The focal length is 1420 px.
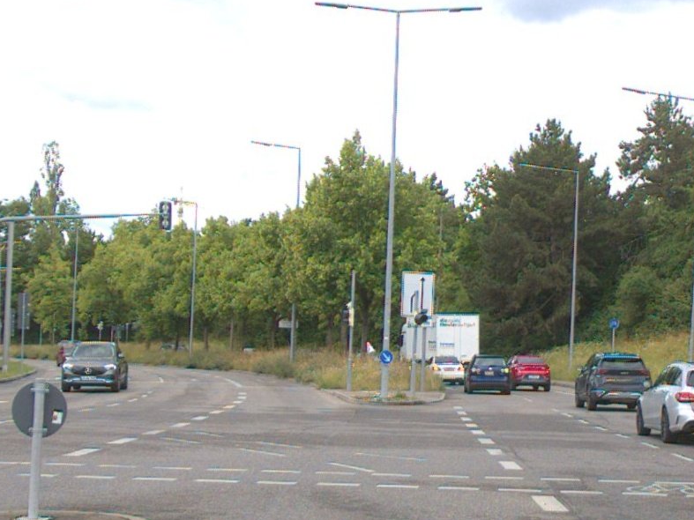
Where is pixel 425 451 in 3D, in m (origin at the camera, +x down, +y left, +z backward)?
(2.89, -1.25, -22.39)

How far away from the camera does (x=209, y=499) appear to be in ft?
46.7

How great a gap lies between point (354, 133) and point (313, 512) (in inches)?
2029

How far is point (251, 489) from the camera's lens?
50.5ft

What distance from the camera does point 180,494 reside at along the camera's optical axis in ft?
48.3

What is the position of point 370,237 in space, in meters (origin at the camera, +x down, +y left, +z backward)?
(-0.93, -1.06, -63.40)

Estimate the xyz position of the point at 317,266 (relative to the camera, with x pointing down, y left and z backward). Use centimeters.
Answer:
(27, 120, -6064)

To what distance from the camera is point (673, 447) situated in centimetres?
2450

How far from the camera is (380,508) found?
44.6 ft

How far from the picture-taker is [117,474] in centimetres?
1715

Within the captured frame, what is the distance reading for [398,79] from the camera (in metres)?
43.2

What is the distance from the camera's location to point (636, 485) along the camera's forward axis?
1652cm

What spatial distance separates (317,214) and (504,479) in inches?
1887

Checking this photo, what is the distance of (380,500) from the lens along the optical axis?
1448cm
